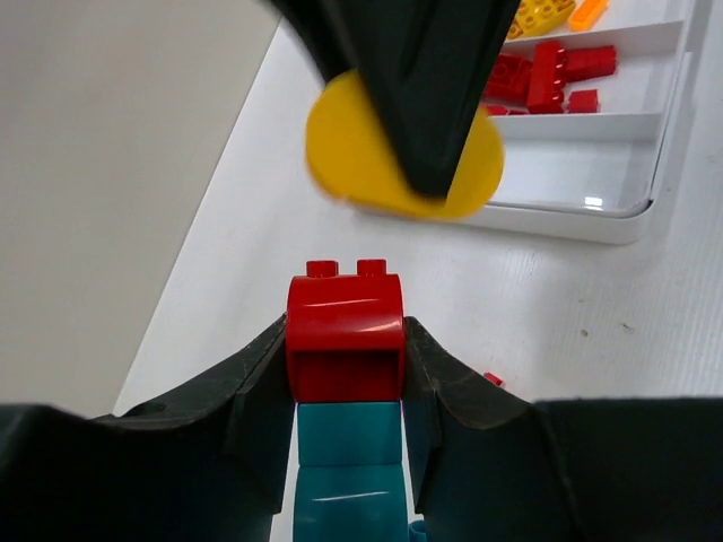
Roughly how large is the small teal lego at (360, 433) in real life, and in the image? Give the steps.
Actual size: about 3.0 cm
Opposite edges: (298, 435), (400, 433)
Size in pixels = sqrt((400 - 298)^2 + (435 - 433)^2) = 102 px
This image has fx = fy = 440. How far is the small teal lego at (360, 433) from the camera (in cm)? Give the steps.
Depth = focal length * actual size / size in pixels = 440 * 3.0 / 102 = 12.9 cm
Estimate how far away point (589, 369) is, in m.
0.312
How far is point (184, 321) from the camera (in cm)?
53.1
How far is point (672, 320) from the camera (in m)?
0.297
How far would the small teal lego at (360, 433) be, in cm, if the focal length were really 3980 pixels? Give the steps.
Depth = focal length * actual size / size in pixels = 3980 * 3.0 / 102 = 117.1 cm
